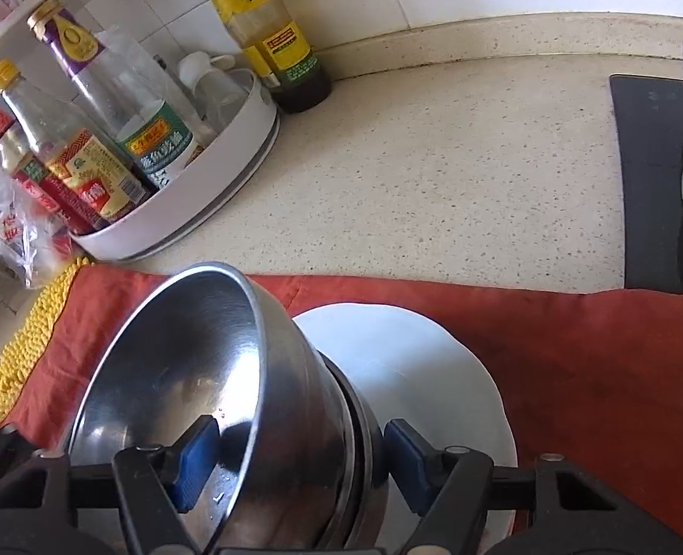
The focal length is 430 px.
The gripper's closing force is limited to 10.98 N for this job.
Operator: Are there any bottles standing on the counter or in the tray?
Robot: Yes, there are several bottles at the upper left.
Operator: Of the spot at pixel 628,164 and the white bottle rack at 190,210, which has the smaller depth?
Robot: spot at pixel 628,164
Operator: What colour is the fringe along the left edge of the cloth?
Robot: Yellow
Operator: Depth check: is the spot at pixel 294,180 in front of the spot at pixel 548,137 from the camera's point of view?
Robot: no
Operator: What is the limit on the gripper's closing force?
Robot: 10.98 N
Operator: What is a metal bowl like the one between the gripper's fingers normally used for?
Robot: It is normally used for mixing, washing or holding food.
